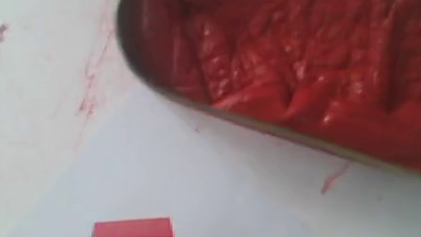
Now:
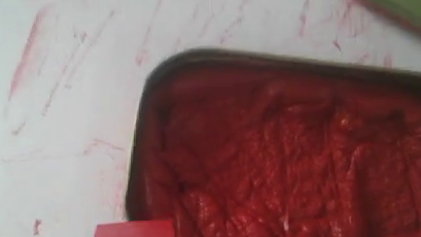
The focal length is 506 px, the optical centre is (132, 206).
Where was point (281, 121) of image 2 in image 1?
out of view
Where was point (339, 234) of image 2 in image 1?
[358, 90]
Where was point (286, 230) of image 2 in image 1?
[300, 77]
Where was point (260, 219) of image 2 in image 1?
[273, 61]
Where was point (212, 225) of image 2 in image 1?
[216, 59]
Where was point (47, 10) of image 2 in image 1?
out of view
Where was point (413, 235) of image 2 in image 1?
out of view
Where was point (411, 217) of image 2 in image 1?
out of view
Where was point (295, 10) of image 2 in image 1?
out of view
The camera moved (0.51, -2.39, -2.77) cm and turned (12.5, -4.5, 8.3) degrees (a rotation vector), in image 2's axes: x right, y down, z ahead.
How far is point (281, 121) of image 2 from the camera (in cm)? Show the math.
In image 1: out of view, so can't triangulate
Depth ≈ 20.5 cm
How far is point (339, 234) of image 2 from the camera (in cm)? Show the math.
In image 1: (358, 90)
Lens distortion: small
With the camera's turn undone = (358, 90) rotated by (-12.5, 4.5, -8.3) degrees = (387, 166)
Parallax in y = 166 - 234 = -68 px
Pixels from centre = 166 - 206 = -40 px
Depth = (focal length * move down - pixels from centre * move ahead) / parallax = (506 * (-2.39) - (-40) * (-2.77)) / (-68) = (-1209.34 - 110.8) / (-68) = -1320.14 / (-68) = 19.4 cm
